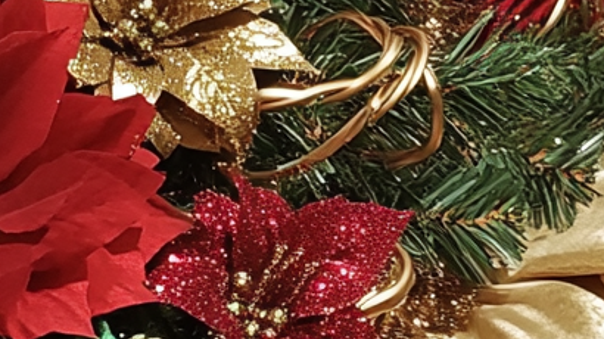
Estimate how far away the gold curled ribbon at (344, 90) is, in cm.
58.1
